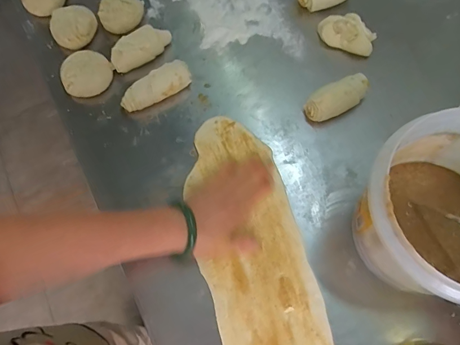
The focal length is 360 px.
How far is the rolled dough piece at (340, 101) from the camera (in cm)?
52.3
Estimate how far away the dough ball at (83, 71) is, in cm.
55.3
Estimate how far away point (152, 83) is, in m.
0.524
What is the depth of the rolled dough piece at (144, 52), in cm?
56.3
